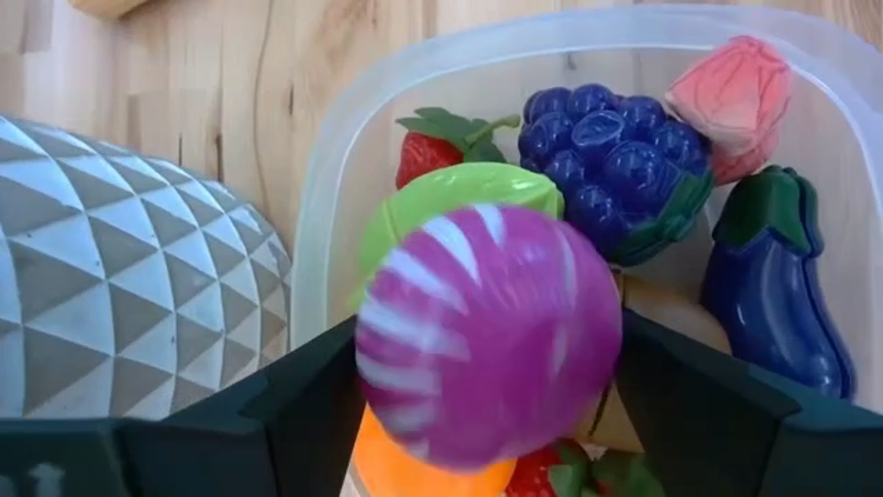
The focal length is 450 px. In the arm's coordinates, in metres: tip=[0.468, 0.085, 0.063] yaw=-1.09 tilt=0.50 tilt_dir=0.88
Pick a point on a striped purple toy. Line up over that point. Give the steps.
Striped purple toy: at (413, 344)
Going straight down, the gripper lands at: (486, 331)
Error right in the image ≈ -0.009 m
Error up in the image ≈ 0.000 m
Image right, in the arm's axes = (cos(yaw), sin(yaw)) = (cos(-1.09), sin(-1.09)) = (0.462, -0.887)
Image up, in the arm's axes = (-sin(yaw), cos(yaw)) = (0.887, 0.462)
Move = error right × image right + error up × image up = -0.009 × (0.462, -0.887) + 0.000 × (0.887, 0.462) = (-0.004, 0.008) m
New position = tip + move = (0.468, 0.085) + (-0.004, 0.008) = (0.464, 0.093) m
Length of the move = √((-0.004)² + 0.008²) = 0.009 m
Lined up before the move (within 0.02 m)? 0.009 < 0.02, so yes
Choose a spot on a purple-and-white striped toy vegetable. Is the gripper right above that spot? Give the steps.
Purple-and-white striped toy vegetable: at (486, 332)
Going straight down, the gripper lands at: (486, 331)
Error right in the image ≈ 0.004 m
Error up in the image ≈ 0.003 m
Image right, in the arm's axes = (cos(yaw), sin(yaw)) = (cos(-1.09), sin(-1.09)) = (0.462, -0.887)
Image up, in the arm's axes = (-sin(yaw), cos(yaw)) = (0.887, 0.462)
Move = error right × image right + error up × image up = 0.004 × (0.462, -0.887) + 0.003 × (0.887, 0.462) = (0.005, -0.002) m
New position = tip + move = (0.468, 0.085) + (0.005, -0.002) = (0.473, 0.083) m
Length of the move = √(0.005² + (-0.002)²) = 0.005 m
Lined up (within 0.02 m)? 0.005 < 0.02, so yes
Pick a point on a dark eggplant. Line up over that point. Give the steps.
Dark eggplant: at (773, 282)
Going straight down, the gripper lands at: (486, 331)
Error right in the image ≈ 0.075 m
Error up in the image ≈ 0.013 m
Image right, in the arm's axes = (cos(yaw), sin(yaw)) = (cos(-1.09), sin(-1.09)) = (0.462, -0.887)
Image up, in the arm's axes = (-sin(yaw), cos(yaw)) = (0.887, 0.462)
Move = error right × image right + error up × image up = 0.075 × (0.462, -0.887) + 0.013 × (0.887, 0.462) = (0.046, -0.061) m
New position = tip + move = (0.468, 0.085) + (0.046, -0.061) = (0.514, 0.024) m
Length of the move = √(0.046² + (-0.061)²) = 0.076 m
Lined up before the move (within 0.02 m)? 0.076 ≥ 0.02, so no
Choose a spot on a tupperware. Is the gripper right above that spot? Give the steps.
Tupperware: at (413, 83)
Going straight down, the gripper lands at: (486, 331)
Error right in the image ≈ -0.035 m
Error up in the image ≈ 0.096 m
Image right, in the arm's axes = (cos(yaw), sin(yaw)) = (cos(-1.09), sin(-1.09)) = (0.462, -0.887)
Image up, in the arm's axes = (-sin(yaw), cos(yaw)) = (0.887, 0.462)
Move = error right × image right + error up × image up = -0.035 × (0.462, -0.887) + 0.096 × (0.887, 0.462) = (0.069, 0.075) m
New position = tip + move = (0.468, 0.085) + (0.069, 0.075) = (0.537, 0.160) m
Length of the move = √(0.069² + 0.075²) = 0.102 m
Lined up (within 0.02 m)? 0.102 ≥ 0.02, so no
